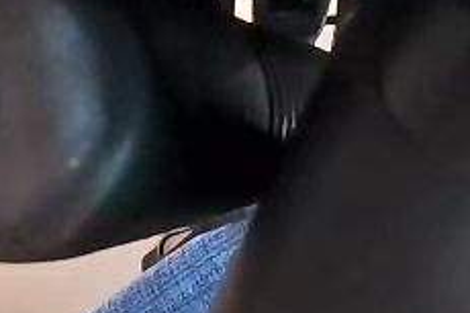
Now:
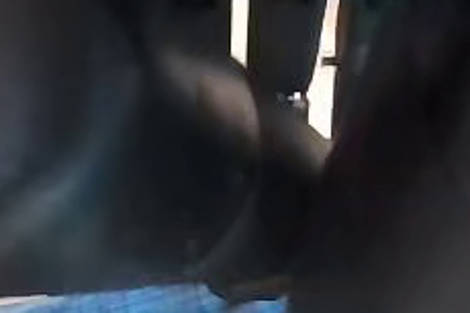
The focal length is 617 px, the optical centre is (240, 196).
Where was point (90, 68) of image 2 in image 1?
on the gripper
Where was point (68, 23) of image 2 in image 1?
on the gripper
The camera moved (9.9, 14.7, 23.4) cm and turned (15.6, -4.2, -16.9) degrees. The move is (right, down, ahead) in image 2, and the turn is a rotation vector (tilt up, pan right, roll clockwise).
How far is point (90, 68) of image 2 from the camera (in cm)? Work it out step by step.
Match in image 1: it moves with the camera, so can't triangulate
Depth by eye ~ 4.9 cm
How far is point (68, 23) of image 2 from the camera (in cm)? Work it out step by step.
Match in image 1: it moves with the camera, so can't triangulate
Depth by eye ~ 4.8 cm
